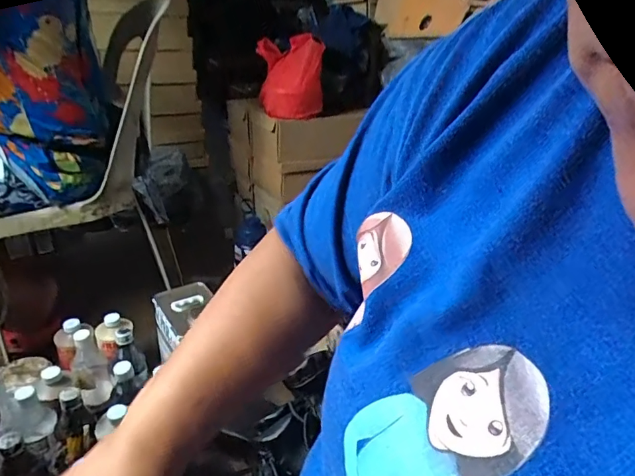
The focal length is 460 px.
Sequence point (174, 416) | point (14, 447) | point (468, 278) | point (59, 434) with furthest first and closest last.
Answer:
point (59, 434), point (14, 447), point (174, 416), point (468, 278)

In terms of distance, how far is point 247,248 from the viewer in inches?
43.80

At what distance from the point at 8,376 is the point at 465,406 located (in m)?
1.003

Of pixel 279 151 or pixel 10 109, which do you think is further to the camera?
pixel 279 151

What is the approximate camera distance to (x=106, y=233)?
1.377 meters

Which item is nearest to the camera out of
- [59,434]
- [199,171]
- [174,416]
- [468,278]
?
[468,278]

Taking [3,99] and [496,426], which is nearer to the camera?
[496,426]

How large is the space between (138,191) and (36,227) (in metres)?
0.232

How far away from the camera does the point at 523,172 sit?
0.174 m

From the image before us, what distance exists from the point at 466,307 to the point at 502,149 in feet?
0.215

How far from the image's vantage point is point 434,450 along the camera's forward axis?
154 mm

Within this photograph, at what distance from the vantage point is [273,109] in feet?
3.501

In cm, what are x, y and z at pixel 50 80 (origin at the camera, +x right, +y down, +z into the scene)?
(-44.9, -26.5, 76.6)

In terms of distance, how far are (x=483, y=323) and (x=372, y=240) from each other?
0.228 ft

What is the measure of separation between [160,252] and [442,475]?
3.719 feet

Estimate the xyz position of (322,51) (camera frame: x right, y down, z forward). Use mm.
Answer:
(11, -424, 1034)

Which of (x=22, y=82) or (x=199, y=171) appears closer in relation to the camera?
(x=22, y=82)

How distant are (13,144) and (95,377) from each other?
1.487 ft

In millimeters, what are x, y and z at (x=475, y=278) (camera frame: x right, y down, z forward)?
(60, 15, 172)

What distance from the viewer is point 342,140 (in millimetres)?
1258

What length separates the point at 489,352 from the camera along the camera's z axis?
165 mm

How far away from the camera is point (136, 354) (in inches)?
35.26

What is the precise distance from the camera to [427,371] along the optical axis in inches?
6.73
